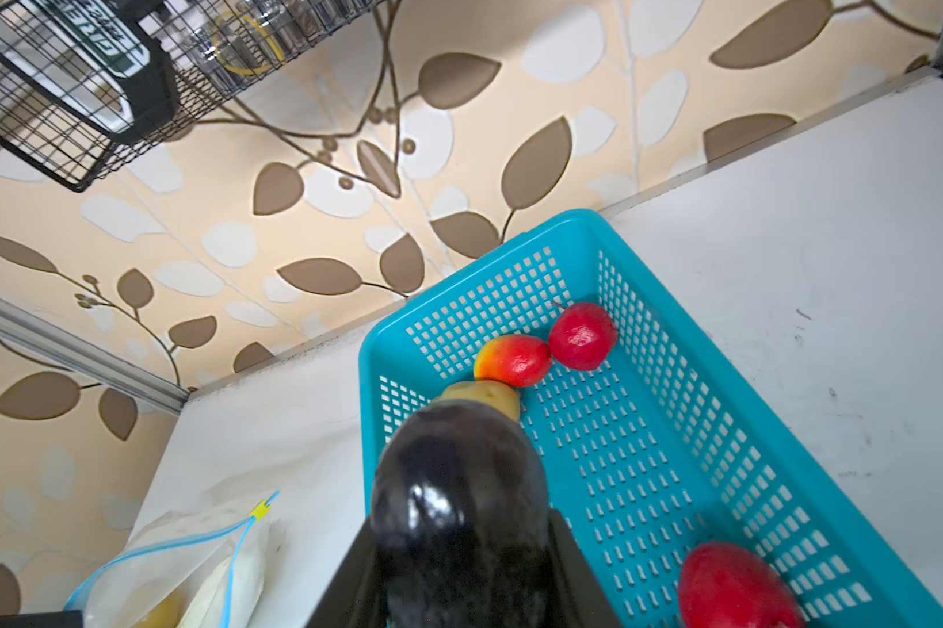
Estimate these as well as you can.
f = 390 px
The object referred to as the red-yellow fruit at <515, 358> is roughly 7.2 centimeters long.
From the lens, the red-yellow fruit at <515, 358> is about 37.5 centimeters away.
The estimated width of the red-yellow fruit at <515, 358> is 4.8 centimeters.
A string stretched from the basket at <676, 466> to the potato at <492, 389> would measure 15.9 centimeters.
